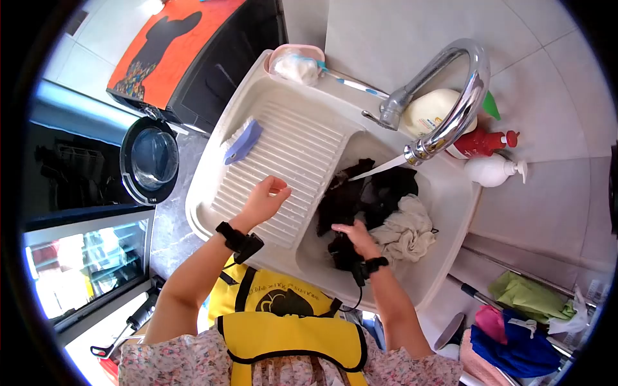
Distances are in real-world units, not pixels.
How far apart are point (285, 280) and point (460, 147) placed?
0.53m

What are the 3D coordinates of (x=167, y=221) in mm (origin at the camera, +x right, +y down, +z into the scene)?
(-1184, 238, 1134)

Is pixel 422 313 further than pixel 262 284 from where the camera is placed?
Yes

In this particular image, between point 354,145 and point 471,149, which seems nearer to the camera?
point 471,149

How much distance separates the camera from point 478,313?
32.4 cm

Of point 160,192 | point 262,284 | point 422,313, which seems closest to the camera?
point 262,284

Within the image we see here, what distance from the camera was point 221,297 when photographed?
1.181ft

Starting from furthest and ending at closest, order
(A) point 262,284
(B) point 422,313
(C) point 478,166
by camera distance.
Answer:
(B) point 422,313 > (C) point 478,166 > (A) point 262,284

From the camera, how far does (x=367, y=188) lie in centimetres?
65.0

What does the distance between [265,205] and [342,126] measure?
0.32 metres

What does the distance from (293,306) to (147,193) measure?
2.910 feet

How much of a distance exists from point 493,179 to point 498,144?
129 mm

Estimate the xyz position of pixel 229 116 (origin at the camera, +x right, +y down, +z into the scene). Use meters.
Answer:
(-0.250, -0.194, 0.451)

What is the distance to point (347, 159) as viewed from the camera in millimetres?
669

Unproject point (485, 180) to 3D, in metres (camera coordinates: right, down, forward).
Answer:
(0.434, -0.027, 0.404)

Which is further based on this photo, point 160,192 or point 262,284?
point 160,192

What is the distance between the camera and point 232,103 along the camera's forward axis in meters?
0.45

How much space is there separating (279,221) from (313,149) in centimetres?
21.2

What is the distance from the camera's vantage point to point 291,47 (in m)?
0.41

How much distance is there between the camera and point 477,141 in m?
0.34

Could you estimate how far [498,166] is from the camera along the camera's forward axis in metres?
0.34

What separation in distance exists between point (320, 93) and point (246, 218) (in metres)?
0.40

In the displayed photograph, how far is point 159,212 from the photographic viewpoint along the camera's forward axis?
113.8cm
